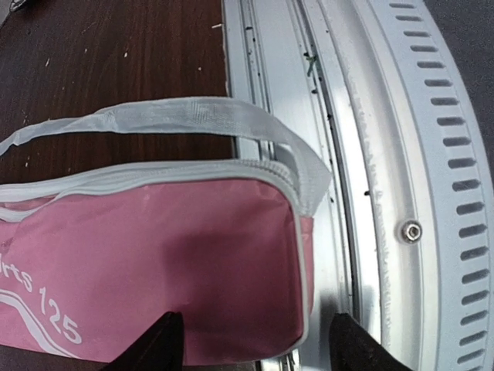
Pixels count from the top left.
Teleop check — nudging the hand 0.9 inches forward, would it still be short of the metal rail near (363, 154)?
yep

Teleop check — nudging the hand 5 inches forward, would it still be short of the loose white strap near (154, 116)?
nope

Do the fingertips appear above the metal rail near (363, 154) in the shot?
Nope.

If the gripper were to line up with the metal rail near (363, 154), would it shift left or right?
right

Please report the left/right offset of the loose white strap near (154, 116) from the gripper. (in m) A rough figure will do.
Close to 0.06 metres left.

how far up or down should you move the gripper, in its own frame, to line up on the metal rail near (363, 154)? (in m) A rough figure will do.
Move 0.06 metres up.

